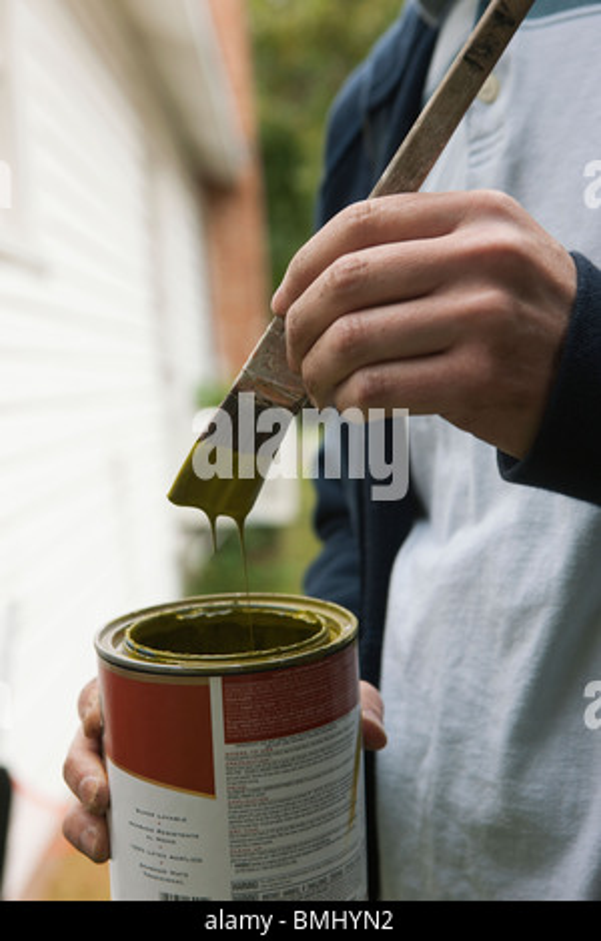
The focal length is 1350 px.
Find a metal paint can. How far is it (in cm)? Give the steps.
Pixel: (233, 751)
Opposite edges: (221, 595), (249, 899)
Apparent span = sqrt((249 - 221)^2 + (899 - 595)^2) = 305 px
Real span: about 12.3 cm
Depth = focal length * real span / apparent span = 1350 * 12.3 / 305 = 54.4 cm
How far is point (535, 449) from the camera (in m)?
0.525
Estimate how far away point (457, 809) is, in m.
0.679
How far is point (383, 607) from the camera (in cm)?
73.8
